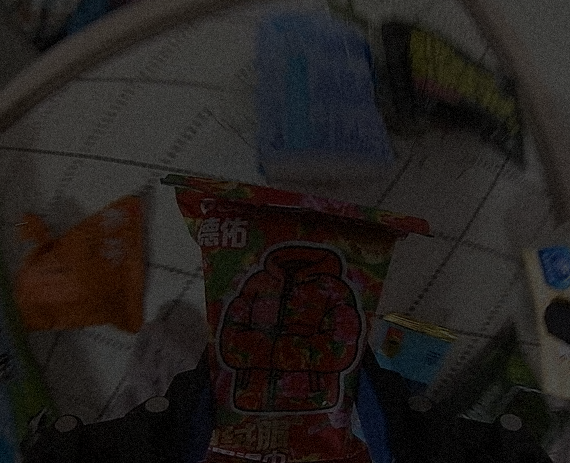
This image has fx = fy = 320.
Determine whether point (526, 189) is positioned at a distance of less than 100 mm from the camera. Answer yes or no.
no

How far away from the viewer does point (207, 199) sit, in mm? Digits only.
90

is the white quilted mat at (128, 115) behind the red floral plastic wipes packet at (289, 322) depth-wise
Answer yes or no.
yes

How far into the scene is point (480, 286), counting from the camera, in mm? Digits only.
157

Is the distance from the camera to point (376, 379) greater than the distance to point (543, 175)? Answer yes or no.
no

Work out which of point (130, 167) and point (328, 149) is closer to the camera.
point (328, 149)

